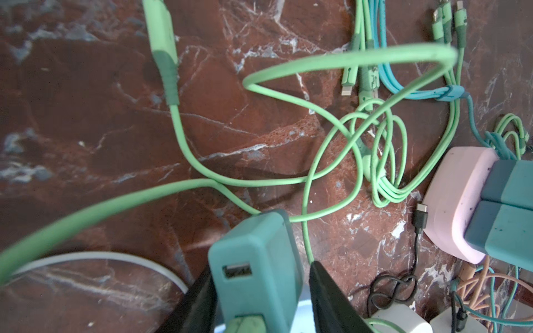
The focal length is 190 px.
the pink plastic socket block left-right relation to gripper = right
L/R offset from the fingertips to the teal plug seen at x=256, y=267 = left: 0.003 meters
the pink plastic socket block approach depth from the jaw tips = 0.078 meters
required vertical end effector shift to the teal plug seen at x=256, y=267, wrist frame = up: 0.024 meters
